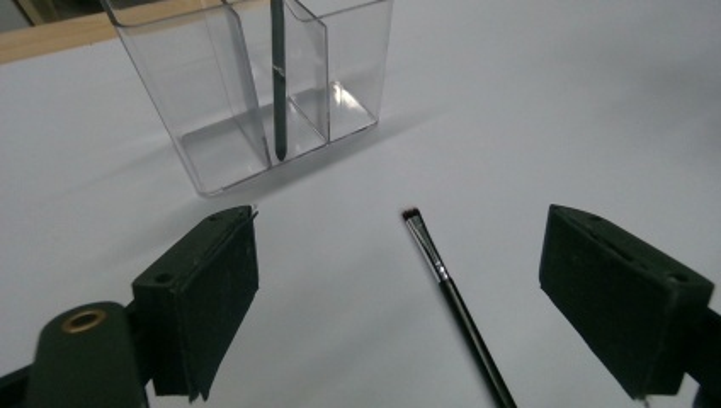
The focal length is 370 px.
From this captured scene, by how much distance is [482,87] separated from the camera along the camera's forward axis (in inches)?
11.35

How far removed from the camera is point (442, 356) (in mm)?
166

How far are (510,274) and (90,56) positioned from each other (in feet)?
1.13

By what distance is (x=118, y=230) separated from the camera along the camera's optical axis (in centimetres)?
19.7

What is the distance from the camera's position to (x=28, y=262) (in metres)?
0.18

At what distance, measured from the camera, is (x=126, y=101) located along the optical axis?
0.856 feet

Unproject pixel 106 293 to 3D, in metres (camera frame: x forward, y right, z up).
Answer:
(0.176, -0.123, -0.043)

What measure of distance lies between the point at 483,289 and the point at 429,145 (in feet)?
0.34

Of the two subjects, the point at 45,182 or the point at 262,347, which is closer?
the point at 262,347

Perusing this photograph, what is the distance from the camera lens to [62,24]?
34.7 centimetres

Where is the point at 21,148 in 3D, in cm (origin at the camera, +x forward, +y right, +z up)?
(22.9, -21.3, 3.4)

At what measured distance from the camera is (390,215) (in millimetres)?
211

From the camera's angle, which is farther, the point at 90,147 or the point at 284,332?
the point at 90,147

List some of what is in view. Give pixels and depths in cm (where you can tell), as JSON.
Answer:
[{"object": "loose brush", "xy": [451, 294], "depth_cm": 18.1}, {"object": "white table", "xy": [551, 111], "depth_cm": 27.4}, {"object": "clear organizer", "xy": [257, 94]}]

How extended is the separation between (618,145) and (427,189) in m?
0.15

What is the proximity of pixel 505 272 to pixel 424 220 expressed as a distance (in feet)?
0.17

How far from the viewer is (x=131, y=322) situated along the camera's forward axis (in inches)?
2.49

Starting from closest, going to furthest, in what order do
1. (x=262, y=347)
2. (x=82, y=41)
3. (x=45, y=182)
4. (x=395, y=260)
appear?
(x=262, y=347), (x=395, y=260), (x=45, y=182), (x=82, y=41)
